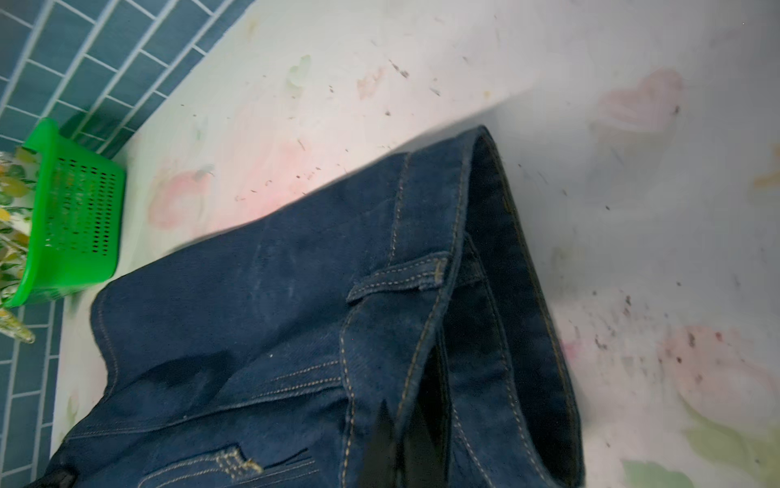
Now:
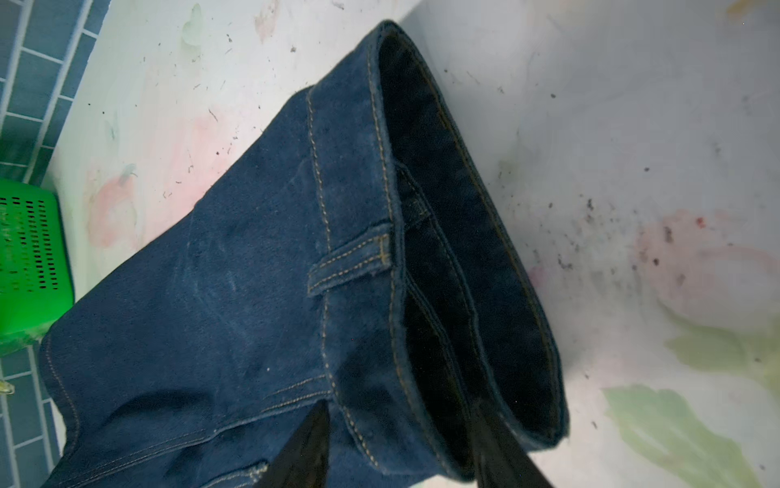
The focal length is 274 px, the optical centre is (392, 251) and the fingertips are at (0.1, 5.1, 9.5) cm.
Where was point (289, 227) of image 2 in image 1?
[350, 251]
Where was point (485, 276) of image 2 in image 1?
[522, 337]
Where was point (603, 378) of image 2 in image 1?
[622, 449]
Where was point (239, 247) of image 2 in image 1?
[308, 260]
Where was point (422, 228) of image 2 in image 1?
[475, 287]
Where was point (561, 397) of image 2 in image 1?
[579, 454]
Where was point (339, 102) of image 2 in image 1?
[433, 165]
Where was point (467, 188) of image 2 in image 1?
[518, 262]
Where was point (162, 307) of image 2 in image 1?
[212, 294]
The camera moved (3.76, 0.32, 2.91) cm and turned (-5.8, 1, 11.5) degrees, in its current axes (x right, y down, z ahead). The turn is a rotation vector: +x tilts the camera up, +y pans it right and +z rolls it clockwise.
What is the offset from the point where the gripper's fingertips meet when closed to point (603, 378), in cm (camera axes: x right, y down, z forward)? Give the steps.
Match in image 1: (622, 449)
Lens distortion: small
Corrected for the turn = (622, 449) rotated by (5.8, -1, -11.5) degrees = (631, 363)
Parallax in x = 631 - 603 = 28 px
Pixels from centre = 631 - 392 = 239 px
Depth = (focal length × move right - pixels from centre × move ahead) / parallax = (274 × 3.76 - 239 × 2.91) / 28 = (1030.24 - 695.49) / 28 = 334.75 / 28 = 12.0 cm
Right of the camera ≈ 9.2 cm
Down from the camera ≈ 5.2 cm
Offset = (right, down, depth) - fingertips = (9.2, 5.2, 12.0) - (0.1, 5.1, 9.5) = (9.1, 0.1, 2.5) cm
Between the fingers? no
